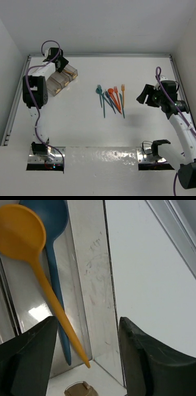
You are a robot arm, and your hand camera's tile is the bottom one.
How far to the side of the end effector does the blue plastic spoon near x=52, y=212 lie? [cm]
About 3.0 cm left, I think.
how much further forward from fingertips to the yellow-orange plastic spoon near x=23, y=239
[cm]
Roughly 6.0 cm.
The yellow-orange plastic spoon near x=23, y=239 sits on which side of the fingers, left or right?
Confirmed: left.
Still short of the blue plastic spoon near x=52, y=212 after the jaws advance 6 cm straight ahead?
yes
